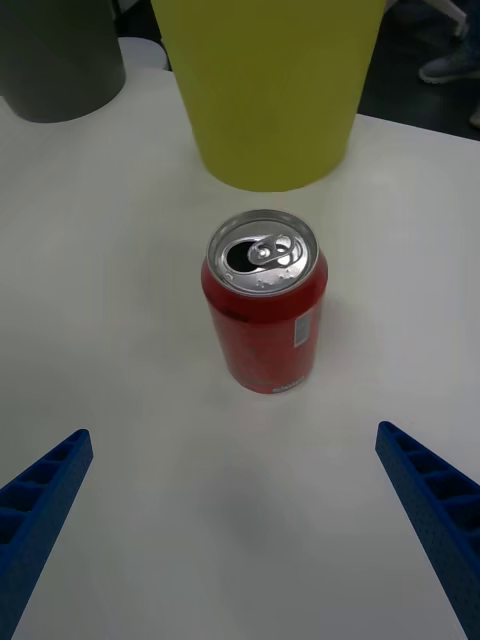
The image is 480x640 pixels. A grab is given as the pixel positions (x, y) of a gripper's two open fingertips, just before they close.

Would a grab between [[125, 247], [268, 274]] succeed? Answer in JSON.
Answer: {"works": false, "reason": "finger_hits_object"}

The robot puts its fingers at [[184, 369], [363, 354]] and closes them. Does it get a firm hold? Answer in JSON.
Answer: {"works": false, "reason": "misses"}

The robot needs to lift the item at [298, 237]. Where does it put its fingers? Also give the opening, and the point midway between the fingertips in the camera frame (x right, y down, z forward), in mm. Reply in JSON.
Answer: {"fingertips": [[188, 296], [344, 285]], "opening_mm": 84, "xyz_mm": [16, -17, 211]}

